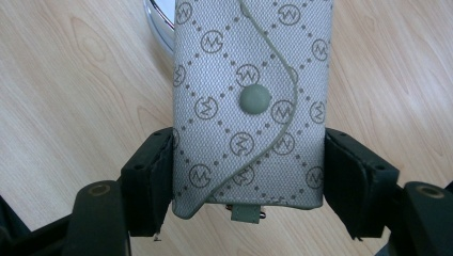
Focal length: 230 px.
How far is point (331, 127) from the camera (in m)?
0.267
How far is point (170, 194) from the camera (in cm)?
8.6
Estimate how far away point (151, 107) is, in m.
0.221
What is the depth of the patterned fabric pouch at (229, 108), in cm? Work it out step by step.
Real size ~ 5.5 cm
Edge pixels: (174, 108), (325, 109)
Size in the image = sqrt((325 - 174)**2 + (109 - 108)**2) = 151 px
Distance = focal length * real size / size in the image = 230 * 5.5 / 151 = 8.4 cm
